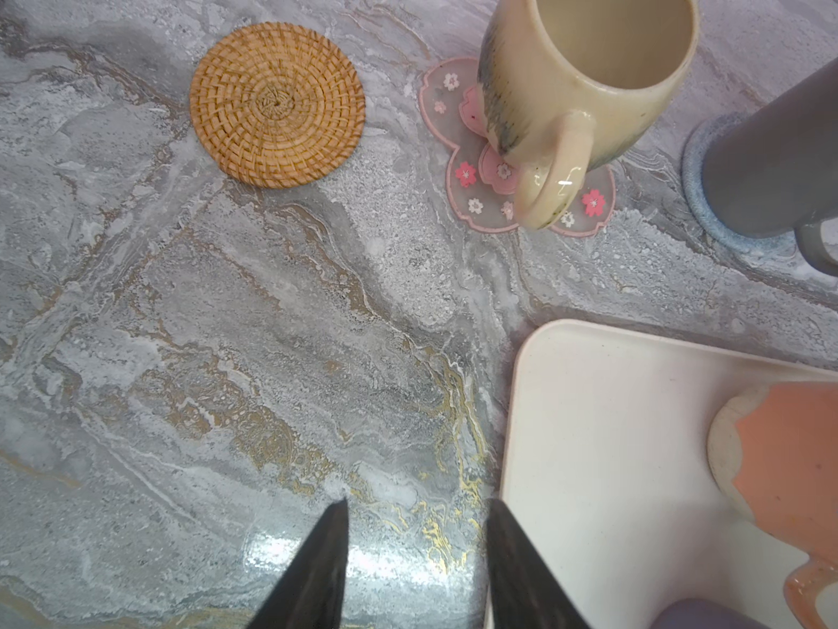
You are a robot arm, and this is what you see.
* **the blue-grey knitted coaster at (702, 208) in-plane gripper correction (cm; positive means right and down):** [20.7, -3.6]
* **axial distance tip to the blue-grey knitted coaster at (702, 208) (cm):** 19.8
